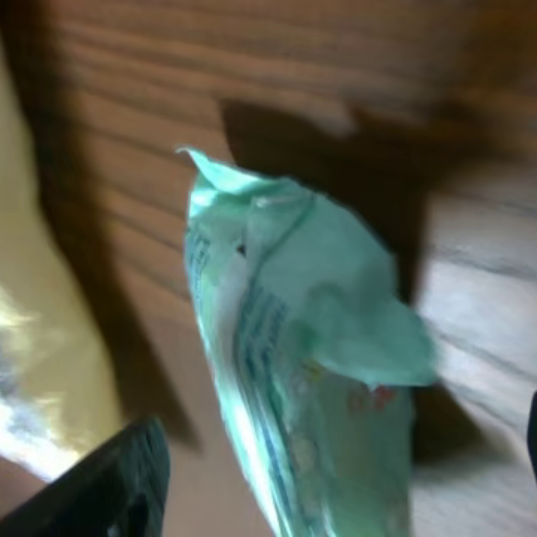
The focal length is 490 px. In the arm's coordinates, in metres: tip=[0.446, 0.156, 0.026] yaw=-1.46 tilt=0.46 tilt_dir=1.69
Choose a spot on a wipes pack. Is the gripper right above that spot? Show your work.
Wipes pack: pixel (318, 348)
Spot straight below the gripper: (333, 441)
Offset right in the image ≈ -0.005 m
Offset up in the image ≈ 0.019 m
Image right, in the arm's axes = (cos(yaw), sin(yaw)) = (cos(-1.46), sin(-1.46)) = (0.111, -0.994)
Image up, in the arm's axes = (-sin(yaw), cos(yaw)) = (0.994, 0.111)
Move = offset right × image right + offset up × image up = -0.005 × (0.111, -0.994) + 0.019 × (0.994, 0.111) = (0.018, 0.007) m
Target = tip + move = (0.446, 0.156) + (0.018, 0.007) = (0.464, 0.163) m
Distance to move = √(0.018² + 0.007²) = 0.019 m
Lined up (within 0.02 m)? 0.019 < 0.02, so yes
